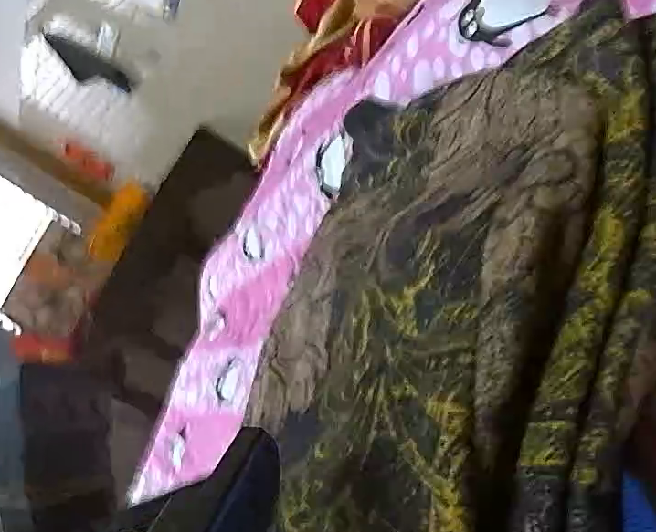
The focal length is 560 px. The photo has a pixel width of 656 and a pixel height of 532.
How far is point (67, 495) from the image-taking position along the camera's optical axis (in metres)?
0.226

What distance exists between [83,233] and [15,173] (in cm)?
59.8

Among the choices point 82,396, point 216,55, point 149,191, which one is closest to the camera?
point 82,396

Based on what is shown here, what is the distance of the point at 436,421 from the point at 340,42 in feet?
1.503

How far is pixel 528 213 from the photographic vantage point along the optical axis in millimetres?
114

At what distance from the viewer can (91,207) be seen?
2.584 meters

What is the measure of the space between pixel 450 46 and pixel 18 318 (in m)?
2.174

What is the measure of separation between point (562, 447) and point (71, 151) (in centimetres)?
279.6

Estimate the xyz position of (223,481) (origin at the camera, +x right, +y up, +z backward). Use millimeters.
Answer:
(-21, -39, -99)

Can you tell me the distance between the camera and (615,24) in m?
0.129

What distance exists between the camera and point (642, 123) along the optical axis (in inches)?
4.37

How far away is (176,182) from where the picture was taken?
1973mm

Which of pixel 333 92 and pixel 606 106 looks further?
pixel 333 92

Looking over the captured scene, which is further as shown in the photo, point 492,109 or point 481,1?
point 481,1

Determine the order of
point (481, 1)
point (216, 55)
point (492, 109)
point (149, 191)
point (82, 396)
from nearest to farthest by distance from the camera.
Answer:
point (492, 109) → point (481, 1) → point (82, 396) → point (216, 55) → point (149, 191)

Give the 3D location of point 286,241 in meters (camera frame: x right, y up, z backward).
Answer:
(-0.034, 0.020, -0.458)

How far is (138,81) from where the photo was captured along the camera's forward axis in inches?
77.09

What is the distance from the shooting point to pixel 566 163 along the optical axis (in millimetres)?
118

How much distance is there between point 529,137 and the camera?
0.451 feet

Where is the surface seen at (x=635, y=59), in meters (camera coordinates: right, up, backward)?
(0.075, 0.054, -0.119)

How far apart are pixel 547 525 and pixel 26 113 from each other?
2.835 meters

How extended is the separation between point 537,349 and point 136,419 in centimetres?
249.5

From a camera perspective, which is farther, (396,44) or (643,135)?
(396,44)
